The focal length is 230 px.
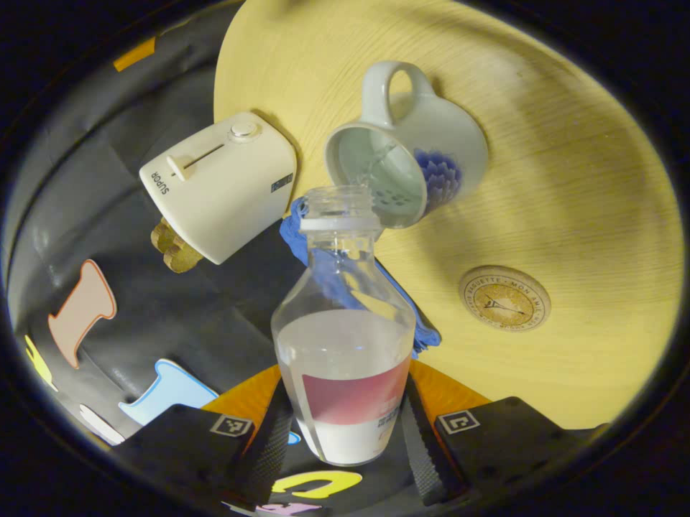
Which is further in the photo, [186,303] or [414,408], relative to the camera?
[186,303]

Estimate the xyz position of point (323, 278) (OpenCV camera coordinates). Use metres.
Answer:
(-0.009, 0.009, 0.089)

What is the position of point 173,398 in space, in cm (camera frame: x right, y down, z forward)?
(-36.7, 33.9, 29.8)

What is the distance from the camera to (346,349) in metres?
0.075

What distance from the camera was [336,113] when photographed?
0.606 ft

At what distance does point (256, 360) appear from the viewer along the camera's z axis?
39.7 centimetres

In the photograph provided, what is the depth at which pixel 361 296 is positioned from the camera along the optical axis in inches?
3.37

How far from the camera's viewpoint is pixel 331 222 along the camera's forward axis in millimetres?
85

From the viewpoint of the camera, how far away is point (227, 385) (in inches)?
14.06

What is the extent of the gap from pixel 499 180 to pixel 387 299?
0.462 feet

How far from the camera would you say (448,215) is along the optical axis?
0.195m

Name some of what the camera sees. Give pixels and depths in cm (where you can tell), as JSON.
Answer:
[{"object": "teapot", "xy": [407, 172]}, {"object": "water bottle", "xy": [344, 359]}, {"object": "blue cloth", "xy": [295, 235]}, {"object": "bench", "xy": [583, 215]}, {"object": "toaster", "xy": [220, 187], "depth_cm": 20.6}, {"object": "coaster", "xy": [504, 298]}]

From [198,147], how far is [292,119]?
11.5 centimetres

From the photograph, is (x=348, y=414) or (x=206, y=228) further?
(x=206, y=228)

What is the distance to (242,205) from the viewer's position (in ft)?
0.802

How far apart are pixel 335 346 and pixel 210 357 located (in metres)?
0.424

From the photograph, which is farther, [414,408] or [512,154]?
[512,154]

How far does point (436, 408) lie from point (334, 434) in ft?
0.174
